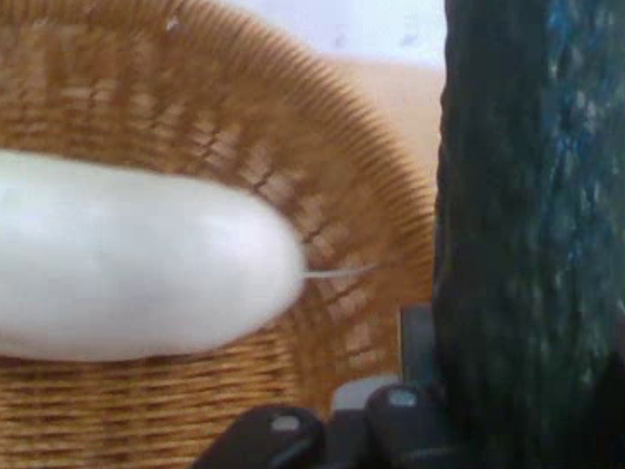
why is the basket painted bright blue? the basket isn't blue, it's a brown woven one.
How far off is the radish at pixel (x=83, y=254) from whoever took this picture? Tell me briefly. That's 297 mm.
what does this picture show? a smooth white radish with a thin root tip lies in a brown woven basket, with a dark green bumpy object close up on the right and black gripper parts at the bottom.
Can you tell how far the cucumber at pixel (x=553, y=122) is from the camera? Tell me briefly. I'd estimate 135 mm.
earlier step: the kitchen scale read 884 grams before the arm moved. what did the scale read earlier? 884 grams
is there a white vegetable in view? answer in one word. yes
